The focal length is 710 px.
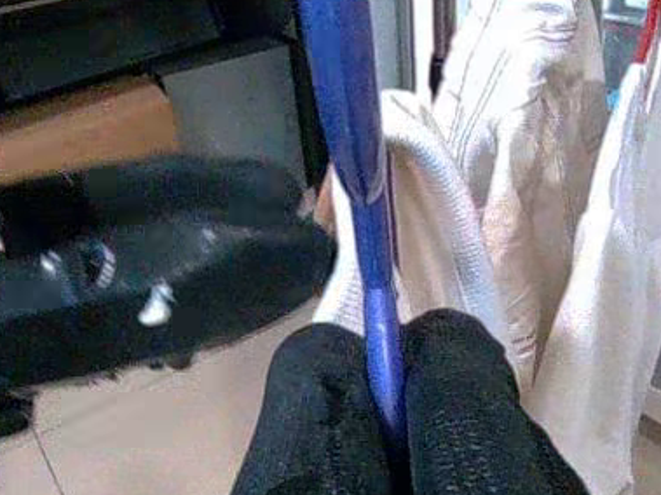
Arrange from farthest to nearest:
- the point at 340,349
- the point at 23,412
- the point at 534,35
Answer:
1. the point at 534,35
2. the point at 23,412
3. the point at 340,349

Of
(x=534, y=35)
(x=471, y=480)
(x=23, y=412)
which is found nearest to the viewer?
(x=471, y=480)

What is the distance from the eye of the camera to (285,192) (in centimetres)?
16.9

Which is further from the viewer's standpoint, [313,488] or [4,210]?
[4,210]

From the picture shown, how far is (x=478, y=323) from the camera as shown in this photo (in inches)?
3.71

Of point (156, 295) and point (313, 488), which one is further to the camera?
point (156, 295)

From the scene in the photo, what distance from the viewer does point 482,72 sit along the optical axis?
0.45 m

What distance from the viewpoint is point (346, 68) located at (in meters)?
0.07

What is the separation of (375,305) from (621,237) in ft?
0.99

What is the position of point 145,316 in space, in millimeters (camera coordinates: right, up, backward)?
(-31, -12, -119)

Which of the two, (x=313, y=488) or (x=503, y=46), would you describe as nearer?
(x=313, y=488)

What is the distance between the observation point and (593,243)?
13.70 inches

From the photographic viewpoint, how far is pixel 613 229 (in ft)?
1.15

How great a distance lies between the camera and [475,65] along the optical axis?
45.6 centimetres

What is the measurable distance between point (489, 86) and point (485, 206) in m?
0.07

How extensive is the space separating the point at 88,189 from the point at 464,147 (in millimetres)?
346

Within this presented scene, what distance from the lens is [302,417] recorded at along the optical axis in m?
0.07

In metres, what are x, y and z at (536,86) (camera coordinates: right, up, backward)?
(0.122, 0.095, -0.424)

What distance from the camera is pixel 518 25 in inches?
17.42

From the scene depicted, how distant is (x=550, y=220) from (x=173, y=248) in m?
0.38

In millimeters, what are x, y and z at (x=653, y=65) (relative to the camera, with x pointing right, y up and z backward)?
(188, 106, -414)

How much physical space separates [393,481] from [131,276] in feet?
0.20
